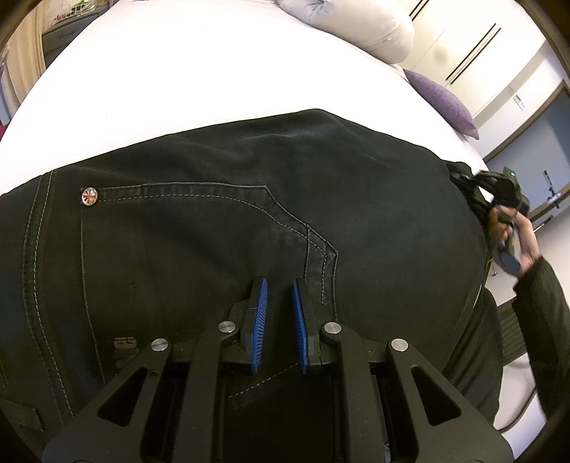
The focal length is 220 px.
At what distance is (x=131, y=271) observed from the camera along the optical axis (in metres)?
0.09

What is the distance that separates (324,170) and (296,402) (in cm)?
16.0

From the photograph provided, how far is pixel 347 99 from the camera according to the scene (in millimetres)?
276

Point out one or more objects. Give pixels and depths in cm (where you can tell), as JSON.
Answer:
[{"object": "purple cushion", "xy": [442, 99], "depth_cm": 59.9}, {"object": "white bed", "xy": [185, 71]}, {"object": "white pillow", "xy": [360, 25]}]

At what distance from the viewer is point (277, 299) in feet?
0.38

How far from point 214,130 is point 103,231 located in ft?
0.34

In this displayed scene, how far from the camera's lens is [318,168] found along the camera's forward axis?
161mm

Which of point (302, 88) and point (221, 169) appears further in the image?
point (302, 88)

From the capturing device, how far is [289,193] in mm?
145

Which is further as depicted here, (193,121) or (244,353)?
(193,121)

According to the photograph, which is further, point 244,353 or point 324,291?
point 324,291

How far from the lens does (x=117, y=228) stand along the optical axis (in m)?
0.09

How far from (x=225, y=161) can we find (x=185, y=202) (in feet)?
0.13

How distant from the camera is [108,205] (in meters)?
0.09

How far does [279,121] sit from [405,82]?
969 mm

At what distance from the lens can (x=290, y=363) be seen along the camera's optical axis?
0.10 metres

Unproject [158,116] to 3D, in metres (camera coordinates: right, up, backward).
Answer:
(-0.099, 0.095, -0.140)

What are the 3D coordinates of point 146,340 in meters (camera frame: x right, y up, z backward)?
(-0.064, -0.051, -0.082)
